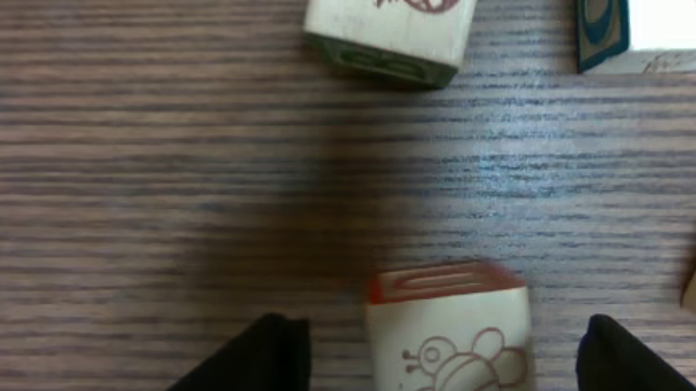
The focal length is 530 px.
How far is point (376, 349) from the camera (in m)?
0.087
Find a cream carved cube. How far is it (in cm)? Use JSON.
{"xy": [448, 311], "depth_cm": 8.6}
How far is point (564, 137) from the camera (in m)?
0.127
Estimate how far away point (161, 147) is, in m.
0.124
